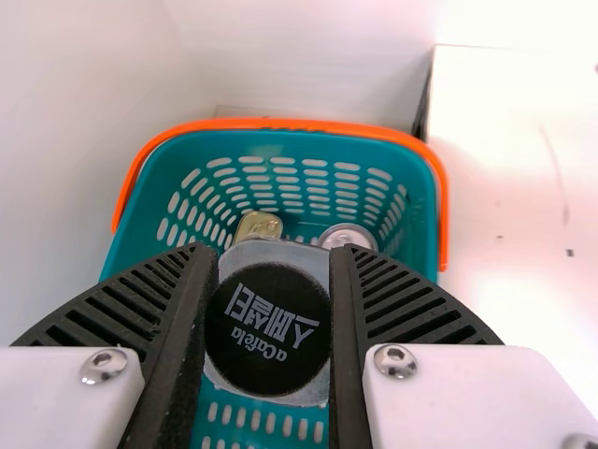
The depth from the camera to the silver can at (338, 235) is 33.4 cm.
